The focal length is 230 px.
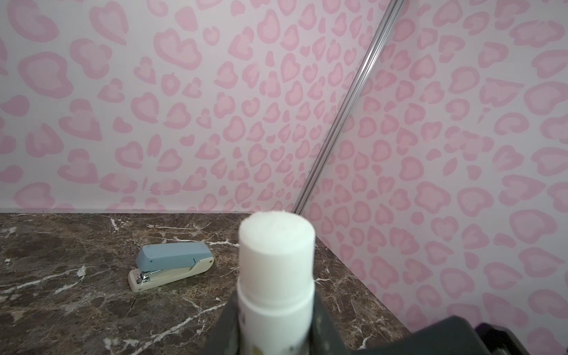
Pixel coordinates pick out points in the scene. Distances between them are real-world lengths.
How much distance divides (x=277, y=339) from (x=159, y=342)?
380 millimetres

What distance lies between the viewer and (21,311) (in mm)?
297

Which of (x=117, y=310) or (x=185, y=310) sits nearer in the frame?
(x=117, y=310)

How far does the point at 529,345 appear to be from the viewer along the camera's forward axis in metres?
0.55

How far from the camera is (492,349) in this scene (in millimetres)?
131

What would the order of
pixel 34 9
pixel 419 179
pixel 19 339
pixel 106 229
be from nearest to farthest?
1. pixel 19 339
2. pixel 34 9
3. pixel 106 229
4. pixel 419 179

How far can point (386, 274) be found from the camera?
0.76 metres

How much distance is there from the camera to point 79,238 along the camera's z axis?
424 millimetres

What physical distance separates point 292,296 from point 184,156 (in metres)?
0.60

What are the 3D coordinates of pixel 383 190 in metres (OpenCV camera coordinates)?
(0.327, 0.040, 0.787)

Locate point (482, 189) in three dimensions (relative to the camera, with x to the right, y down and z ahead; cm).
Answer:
(50.7, 2.8, 62.1)

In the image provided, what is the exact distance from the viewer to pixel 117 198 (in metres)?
0.54

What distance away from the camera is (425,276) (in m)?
0.69

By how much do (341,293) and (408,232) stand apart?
0.28 meters

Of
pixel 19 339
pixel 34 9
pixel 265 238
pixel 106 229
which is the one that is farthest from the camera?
pixel 106 229

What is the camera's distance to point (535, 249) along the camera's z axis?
0.55 meters

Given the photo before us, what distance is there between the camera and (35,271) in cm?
34.3

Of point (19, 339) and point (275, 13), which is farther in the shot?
point (275, 13)

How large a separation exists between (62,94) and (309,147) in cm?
69.8

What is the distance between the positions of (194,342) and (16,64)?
512 millimetres

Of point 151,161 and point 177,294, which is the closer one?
point 177,294

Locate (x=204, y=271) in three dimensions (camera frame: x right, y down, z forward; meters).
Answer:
(-0.167, 0.183, 0.485)

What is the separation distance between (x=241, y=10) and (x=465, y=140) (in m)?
0.67
